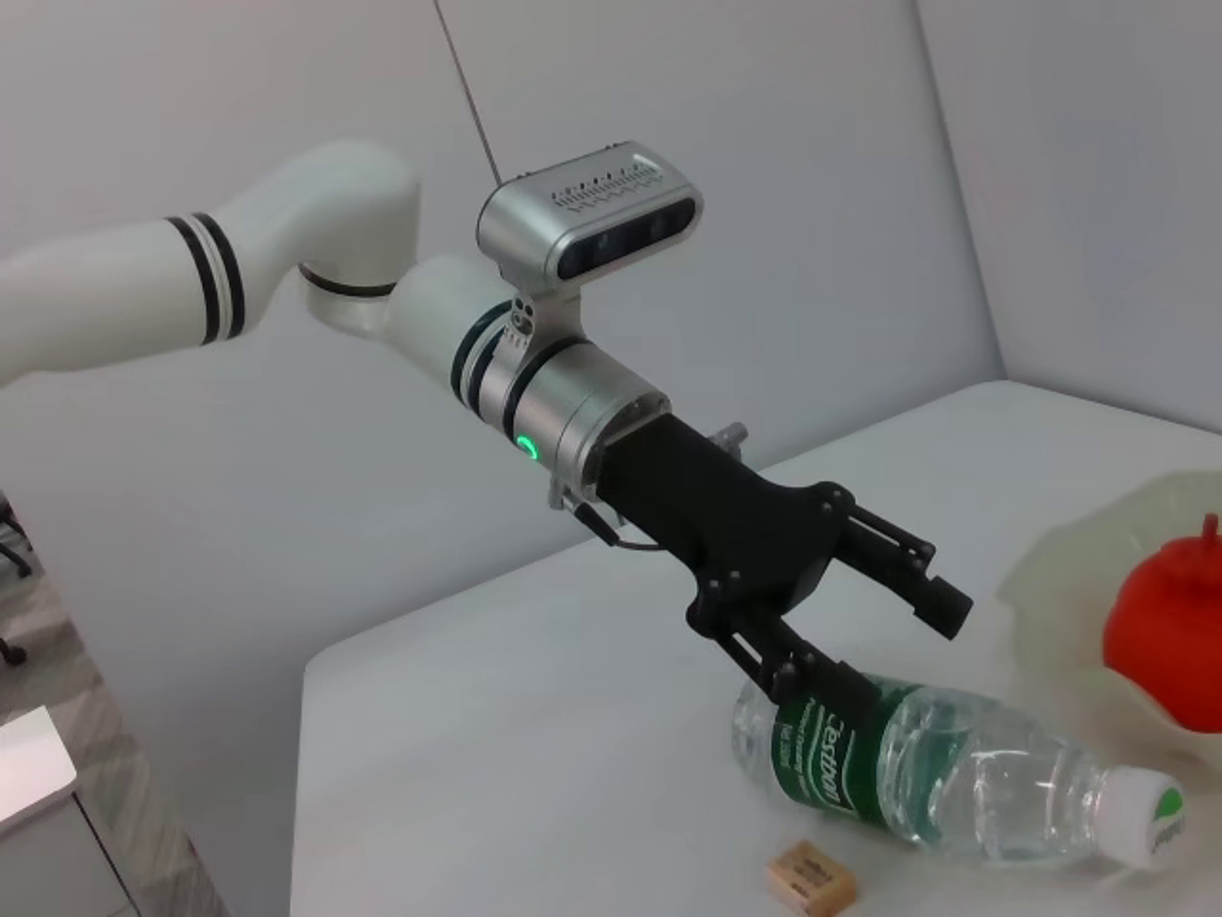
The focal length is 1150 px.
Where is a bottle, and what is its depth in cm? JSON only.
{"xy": [948, 768], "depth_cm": 42.2}
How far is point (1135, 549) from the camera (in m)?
0.55
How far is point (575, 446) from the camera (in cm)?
45.2
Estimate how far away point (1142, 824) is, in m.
0.38
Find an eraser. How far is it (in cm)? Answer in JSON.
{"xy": [808, 879], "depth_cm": 44.1}
